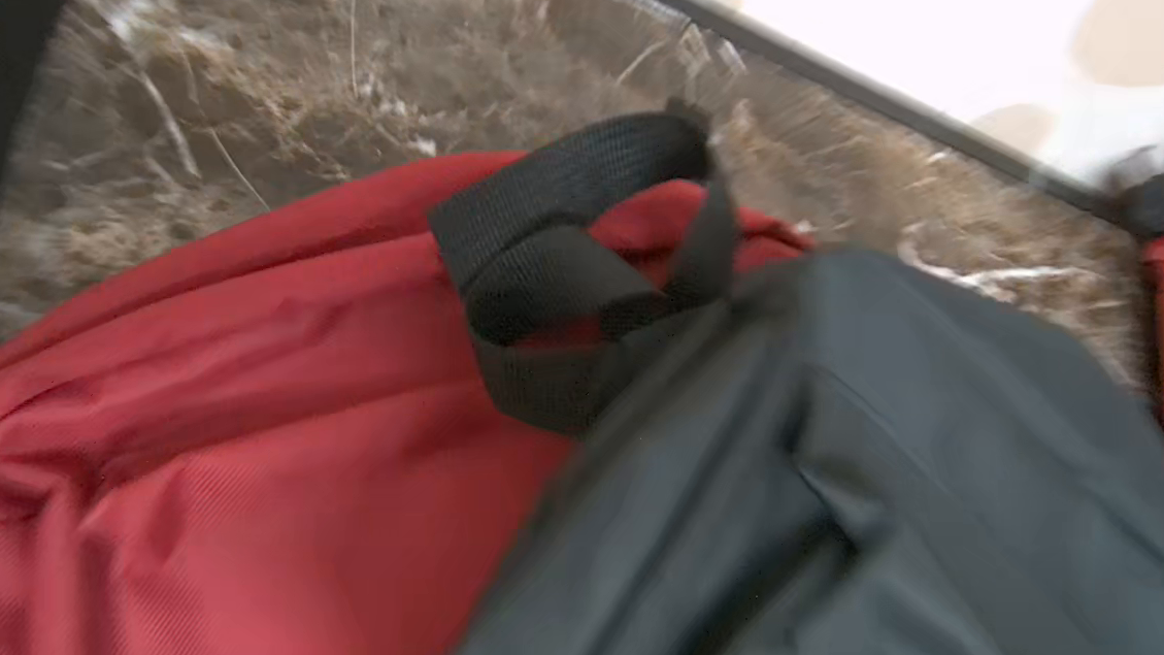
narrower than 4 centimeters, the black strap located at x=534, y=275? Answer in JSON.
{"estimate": false}
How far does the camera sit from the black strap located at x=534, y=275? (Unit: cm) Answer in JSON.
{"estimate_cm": 20.5}
